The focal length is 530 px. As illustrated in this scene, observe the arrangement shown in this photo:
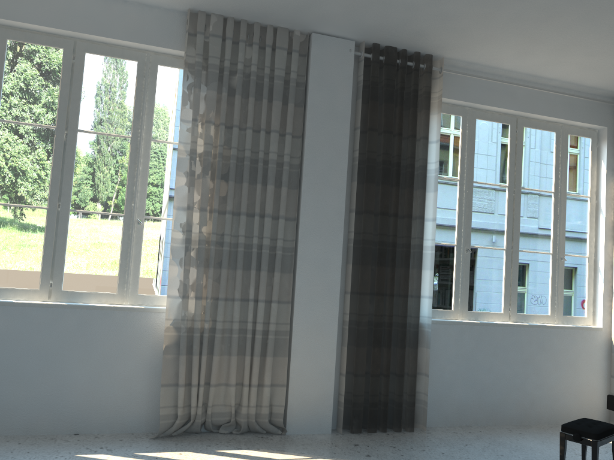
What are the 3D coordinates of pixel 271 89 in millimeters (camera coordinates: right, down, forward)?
(-289, -1193, 4305)

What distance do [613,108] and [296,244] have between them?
362 centimetres

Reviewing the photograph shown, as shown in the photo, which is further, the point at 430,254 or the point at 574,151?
the point at 574,151

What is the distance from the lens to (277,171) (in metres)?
4.29

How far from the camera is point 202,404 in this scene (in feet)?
13.1

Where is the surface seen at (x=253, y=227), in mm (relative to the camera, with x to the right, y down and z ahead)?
(-414, -74, 4147)

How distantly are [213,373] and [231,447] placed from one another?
0.55m

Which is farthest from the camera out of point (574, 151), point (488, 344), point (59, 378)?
point (574, 151)

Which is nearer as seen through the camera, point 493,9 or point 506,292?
point 493,9

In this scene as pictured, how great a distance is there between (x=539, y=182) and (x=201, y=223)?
331 centimetres

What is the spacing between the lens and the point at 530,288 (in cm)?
510

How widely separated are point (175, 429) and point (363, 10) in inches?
133

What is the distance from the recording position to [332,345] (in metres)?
4.25

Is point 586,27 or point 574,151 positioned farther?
point 574,151

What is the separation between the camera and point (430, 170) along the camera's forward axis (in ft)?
15.4

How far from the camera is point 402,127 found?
4526 millimetres

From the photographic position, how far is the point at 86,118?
4.02 meters

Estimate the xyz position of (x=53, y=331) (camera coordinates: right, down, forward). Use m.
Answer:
(-1.81, 0.68, 3.78)

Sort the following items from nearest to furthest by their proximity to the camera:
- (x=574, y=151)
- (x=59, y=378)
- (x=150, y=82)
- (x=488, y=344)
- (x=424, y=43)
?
(x=59, y=378) → (x=150, y=82) → (x=424, y=43) → (x=488, y=344) → (x=574, y=151)

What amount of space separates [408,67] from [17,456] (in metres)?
4.16

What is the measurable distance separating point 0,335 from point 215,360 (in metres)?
1.49

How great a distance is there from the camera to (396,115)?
15.0ft

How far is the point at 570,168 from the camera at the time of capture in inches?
209
